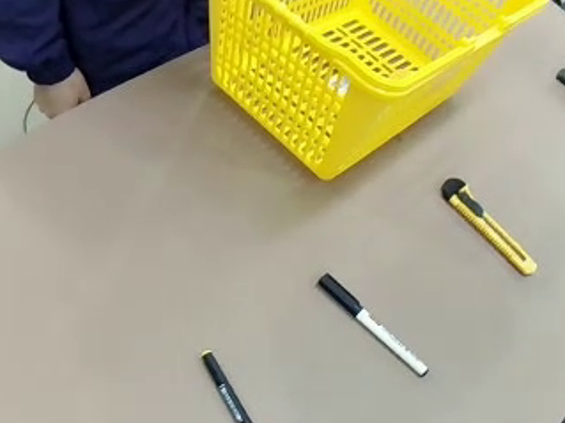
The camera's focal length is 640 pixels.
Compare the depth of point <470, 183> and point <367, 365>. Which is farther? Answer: point <470, 183>
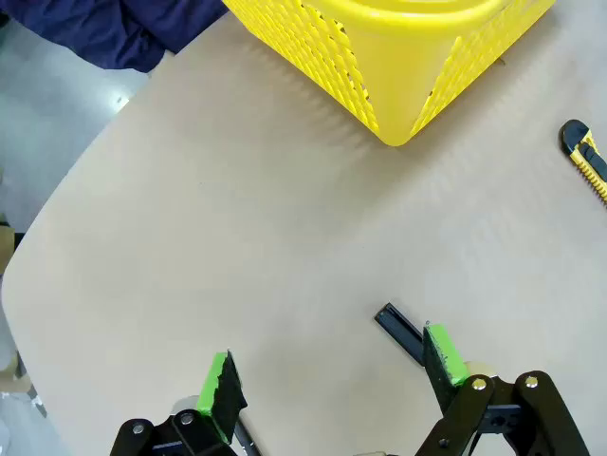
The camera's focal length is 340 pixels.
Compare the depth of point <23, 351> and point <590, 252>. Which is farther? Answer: point <23, 351>
